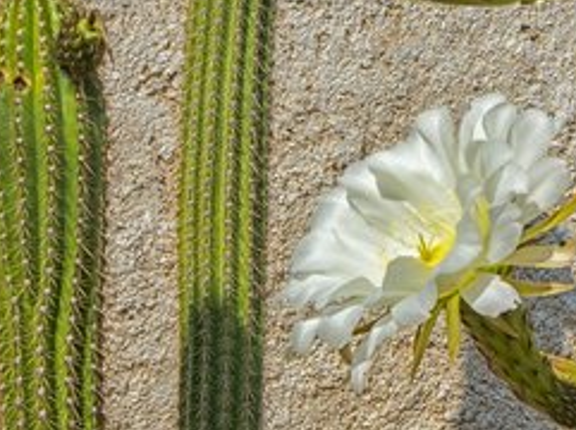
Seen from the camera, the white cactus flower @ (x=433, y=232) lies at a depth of 1.5 metres.
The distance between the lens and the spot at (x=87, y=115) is 1.8 metres.
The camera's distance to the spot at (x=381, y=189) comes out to 1.5 metres.
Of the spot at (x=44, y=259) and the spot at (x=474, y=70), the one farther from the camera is the spot at (x=474, y=70).
